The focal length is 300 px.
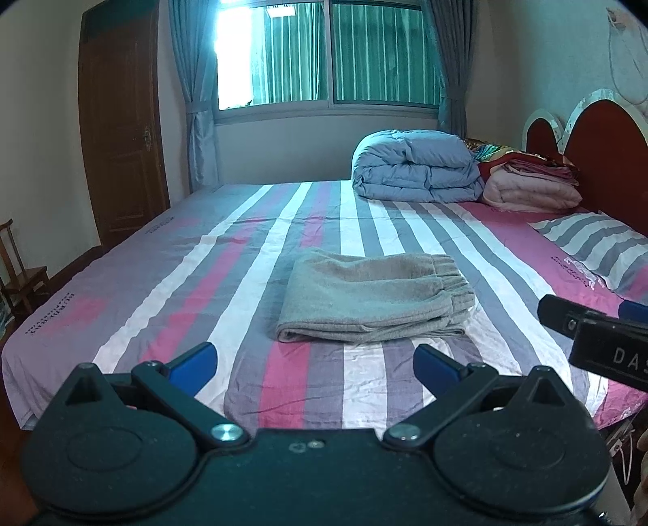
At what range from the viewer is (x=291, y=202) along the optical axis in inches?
46.66

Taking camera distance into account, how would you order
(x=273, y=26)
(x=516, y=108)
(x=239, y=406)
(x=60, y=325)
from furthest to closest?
1. (x=273, y=26)
2. (x=516, y=108)
3. (x=60, y=325)
4. (x=239, y=406)

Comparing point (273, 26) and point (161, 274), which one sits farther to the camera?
point (273, 26)

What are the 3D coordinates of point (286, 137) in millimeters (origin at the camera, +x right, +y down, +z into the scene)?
(-186, -905, 1838)

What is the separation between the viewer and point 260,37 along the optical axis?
5.716 ft

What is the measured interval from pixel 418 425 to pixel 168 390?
68 millimetres

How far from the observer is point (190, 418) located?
0.205 feet

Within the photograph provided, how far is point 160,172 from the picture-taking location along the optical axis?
1876 mm

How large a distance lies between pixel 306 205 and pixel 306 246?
0.400m

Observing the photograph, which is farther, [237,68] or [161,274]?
[237,68]

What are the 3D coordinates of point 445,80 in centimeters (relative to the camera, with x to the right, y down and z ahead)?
(87.4, -129.2, 155.0)

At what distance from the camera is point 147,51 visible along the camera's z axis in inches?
56.71

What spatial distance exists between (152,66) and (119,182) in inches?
36.91

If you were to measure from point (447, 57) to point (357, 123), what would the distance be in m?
0.818

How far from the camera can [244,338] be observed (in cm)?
44.6

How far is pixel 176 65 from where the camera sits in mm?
1496

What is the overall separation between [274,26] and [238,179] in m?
1.297

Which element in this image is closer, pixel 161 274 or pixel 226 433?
pixel 226 433

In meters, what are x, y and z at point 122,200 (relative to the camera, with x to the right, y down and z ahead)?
(-1.528, -0.585, 1.975)

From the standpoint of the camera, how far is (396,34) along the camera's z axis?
1675 millimetres

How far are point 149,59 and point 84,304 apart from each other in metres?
1.962

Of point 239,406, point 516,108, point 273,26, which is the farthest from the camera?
point 273,26

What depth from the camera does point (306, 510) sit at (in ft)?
0.128
